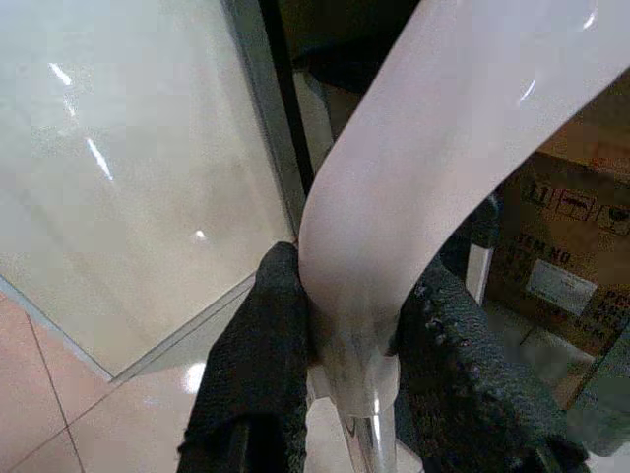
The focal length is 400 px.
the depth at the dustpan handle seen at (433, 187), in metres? About 0.060 m.
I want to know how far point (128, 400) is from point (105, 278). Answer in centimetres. 27.3 cm
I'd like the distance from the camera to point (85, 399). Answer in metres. The camera is 0.837 m from point (85, 399).
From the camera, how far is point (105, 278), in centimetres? About 75.7 cm from the camera.
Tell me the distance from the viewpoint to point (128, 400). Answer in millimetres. The camera is 825 mm from point (128, 400).
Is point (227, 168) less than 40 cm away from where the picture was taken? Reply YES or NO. NO
